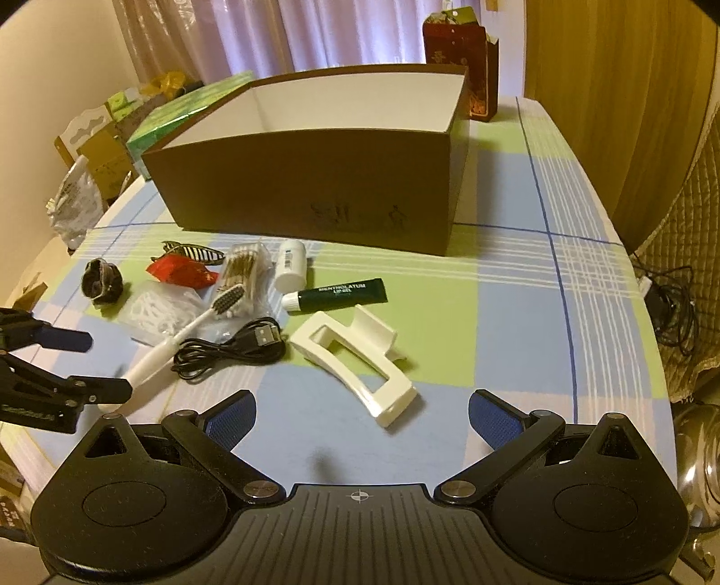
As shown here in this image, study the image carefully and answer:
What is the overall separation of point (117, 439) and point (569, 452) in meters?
0.125

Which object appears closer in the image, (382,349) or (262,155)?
(382,349)

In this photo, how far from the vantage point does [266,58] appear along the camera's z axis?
115.8cm

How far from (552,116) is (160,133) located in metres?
0.766

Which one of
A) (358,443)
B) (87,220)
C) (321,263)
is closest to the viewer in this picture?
(358,443)

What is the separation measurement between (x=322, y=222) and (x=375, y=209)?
2.26 inches

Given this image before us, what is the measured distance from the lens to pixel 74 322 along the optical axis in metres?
0.309

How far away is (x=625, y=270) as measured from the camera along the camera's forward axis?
0.242 meters

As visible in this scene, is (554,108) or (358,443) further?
(554,108)

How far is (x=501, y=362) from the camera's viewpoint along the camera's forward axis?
0.215m

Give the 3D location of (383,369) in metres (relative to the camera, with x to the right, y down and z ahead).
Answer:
(0.014, 0.035, 0.199)

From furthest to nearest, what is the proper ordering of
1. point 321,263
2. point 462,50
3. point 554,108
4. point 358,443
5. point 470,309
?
1. point 554,108
2. point 462,50
3. point 321,263
4. point 470,309
5. point 358,443

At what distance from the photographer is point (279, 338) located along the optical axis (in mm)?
237

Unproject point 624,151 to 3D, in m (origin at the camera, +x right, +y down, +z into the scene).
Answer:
(0.609, -0.365, 0.526)

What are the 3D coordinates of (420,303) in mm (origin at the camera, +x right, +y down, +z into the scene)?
(47, -6, 256)

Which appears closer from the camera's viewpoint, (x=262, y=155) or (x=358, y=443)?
(x=358, y=443)

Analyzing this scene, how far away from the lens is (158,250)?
0.364 meters

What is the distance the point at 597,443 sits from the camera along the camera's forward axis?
63 millimetres

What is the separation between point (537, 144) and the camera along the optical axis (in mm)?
396

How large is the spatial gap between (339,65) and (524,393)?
1514 mm

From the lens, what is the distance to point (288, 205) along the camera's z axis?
295 millimetres

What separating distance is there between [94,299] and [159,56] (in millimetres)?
1815

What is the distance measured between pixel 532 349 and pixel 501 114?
0.453 metres
